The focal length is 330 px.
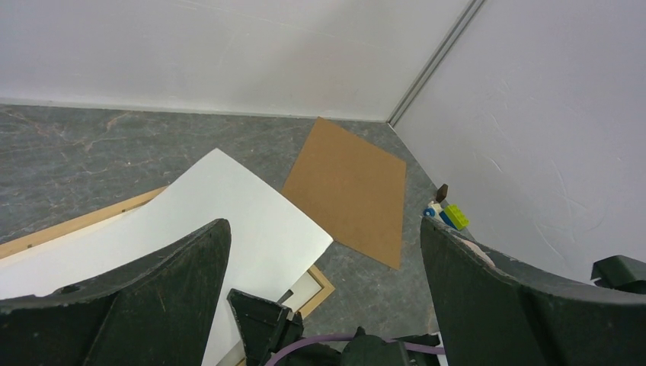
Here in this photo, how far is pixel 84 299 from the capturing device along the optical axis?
64 mm

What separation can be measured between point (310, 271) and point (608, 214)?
25.66 inches

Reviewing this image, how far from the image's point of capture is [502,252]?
894 mm

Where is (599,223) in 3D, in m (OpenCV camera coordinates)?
(0.596, 0.087, 0.716)

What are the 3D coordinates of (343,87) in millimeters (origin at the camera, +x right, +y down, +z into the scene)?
(46, -280, 950)

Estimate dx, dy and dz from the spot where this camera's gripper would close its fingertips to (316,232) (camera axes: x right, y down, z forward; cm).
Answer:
(-1.4, 4.9, 30.8)

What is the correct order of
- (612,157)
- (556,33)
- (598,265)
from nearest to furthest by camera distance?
(598,265) → (612,157) → (556,33)

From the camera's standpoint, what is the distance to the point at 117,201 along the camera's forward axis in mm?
551

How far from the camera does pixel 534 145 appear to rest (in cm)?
81.0

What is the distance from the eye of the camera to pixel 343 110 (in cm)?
102.4

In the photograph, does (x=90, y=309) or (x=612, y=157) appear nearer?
(x=90, y=309)

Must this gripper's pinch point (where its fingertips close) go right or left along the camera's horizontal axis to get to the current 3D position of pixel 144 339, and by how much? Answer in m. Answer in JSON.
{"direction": "left", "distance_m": 0.043}

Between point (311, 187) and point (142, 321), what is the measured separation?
0.689m

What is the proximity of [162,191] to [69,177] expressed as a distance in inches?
5.62

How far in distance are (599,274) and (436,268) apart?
0.298m

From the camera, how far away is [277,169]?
761 mm

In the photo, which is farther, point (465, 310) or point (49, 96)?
point (49, 96)

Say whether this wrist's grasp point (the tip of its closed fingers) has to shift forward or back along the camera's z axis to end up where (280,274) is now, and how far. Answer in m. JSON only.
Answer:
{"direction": "forward", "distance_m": 0.282}

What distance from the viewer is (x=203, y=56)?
0.700 meters

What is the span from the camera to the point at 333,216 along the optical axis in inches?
29.17

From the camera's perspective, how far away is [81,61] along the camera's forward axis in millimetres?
605

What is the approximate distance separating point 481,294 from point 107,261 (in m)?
0.544

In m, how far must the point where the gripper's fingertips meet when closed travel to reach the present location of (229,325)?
0.329

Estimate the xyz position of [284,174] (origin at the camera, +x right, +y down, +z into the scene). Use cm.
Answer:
(-10.0, -2.3, 76.1)

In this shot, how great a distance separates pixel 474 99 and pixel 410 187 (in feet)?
1.007

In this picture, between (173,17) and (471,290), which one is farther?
(173,17)

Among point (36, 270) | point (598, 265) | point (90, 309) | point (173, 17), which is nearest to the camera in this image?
point (90, 309)
